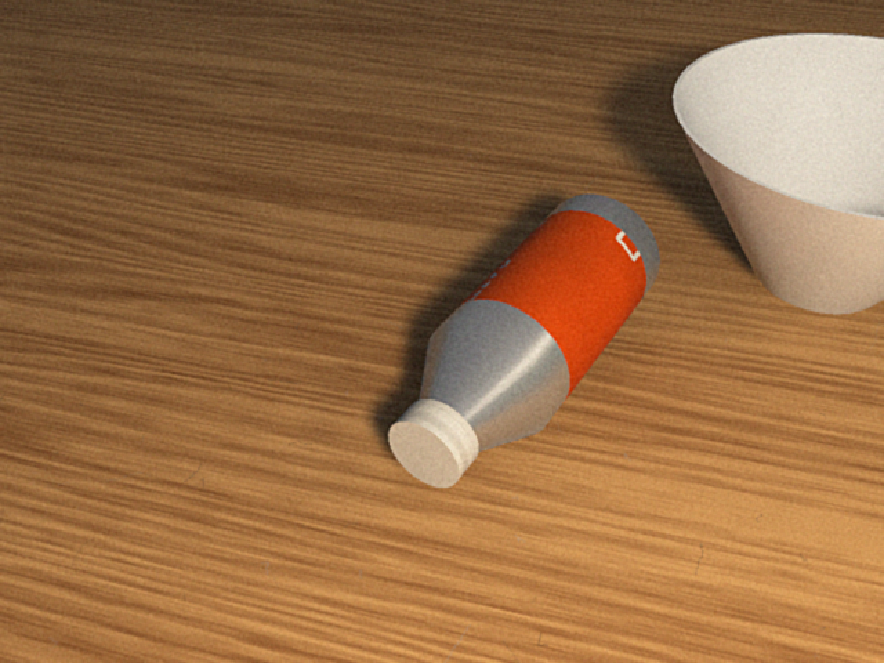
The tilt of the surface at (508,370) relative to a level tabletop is 43°.
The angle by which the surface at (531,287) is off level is 4°.
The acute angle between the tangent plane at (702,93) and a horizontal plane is 59°.
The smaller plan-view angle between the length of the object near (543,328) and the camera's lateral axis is 57°.
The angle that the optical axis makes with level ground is 41°.
